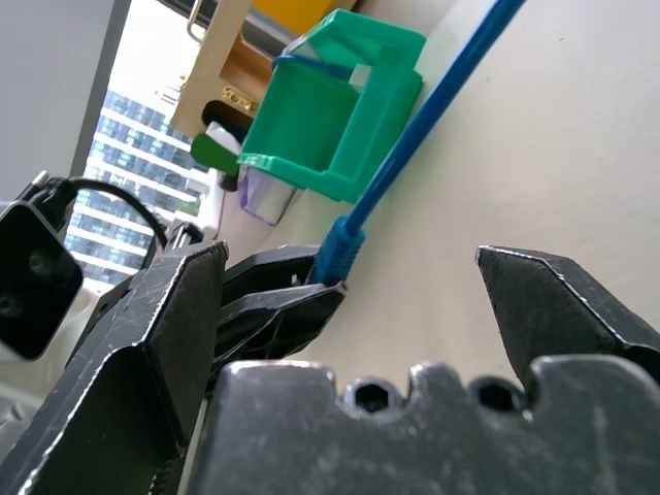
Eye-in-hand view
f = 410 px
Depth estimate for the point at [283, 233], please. Estimated at 43.4 centimeters.
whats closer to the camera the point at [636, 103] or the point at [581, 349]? The nearer one is the point at [581, 349].
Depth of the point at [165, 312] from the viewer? Close to 6.5 centimeters.
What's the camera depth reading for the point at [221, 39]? It's roughly 42.7 centimeters from the lens.
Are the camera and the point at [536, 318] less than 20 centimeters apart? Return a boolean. true
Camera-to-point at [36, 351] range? Roughly 13.8 centimeters from the viewpoint.
